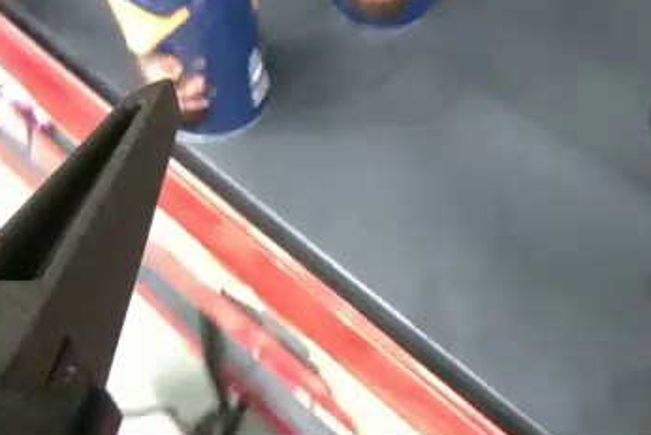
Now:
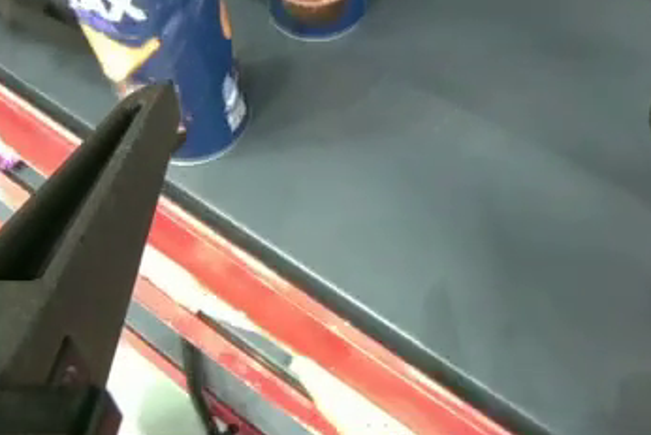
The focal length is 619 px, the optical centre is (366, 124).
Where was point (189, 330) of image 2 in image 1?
[207, 305]
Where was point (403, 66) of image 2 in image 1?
[458, 67]
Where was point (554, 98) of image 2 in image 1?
[616, 114]
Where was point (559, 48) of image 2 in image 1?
[625, 59]
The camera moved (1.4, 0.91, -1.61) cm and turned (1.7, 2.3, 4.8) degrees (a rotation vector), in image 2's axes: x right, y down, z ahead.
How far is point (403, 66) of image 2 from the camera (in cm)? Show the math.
In image 1: (458, 67)
Lens distortion: small
With the camera's turn undone = (458, 67) rotated by (-1.7, -2.3, -4.8) degrees = (428, 79)
Shift in x = 428 - 403 = 25 px
Pixels from centre = 428 - 366 = 62 px
Depth = (focal length × move right - pixels from centre × move ahead) / shift = (619 × 1.4 - 62 × (-1.61)) / 25 = (866.6 - (-99.82)) / 25 = 966.42 / 25 = 38.7 cm
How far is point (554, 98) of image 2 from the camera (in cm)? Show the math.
In image 1: (616, 114)
Lens distortion: small
With the camera's turn undone = (616, 114) rotated by (-1.7, -2.3, -4.8) degrees = (587, 113)
Shift in x = 587 - 554 = 33 px
Pixels from centre = 587 - 366 = 221 px
Depth = (focal length × move right - pixels from centre × move ahead) / shift = (619 × 1.4 - 221 × (-1.61)) / 33 = (866.6 - (-355.81)) / 33 = 1222.41 / 33 = 37.0 cm
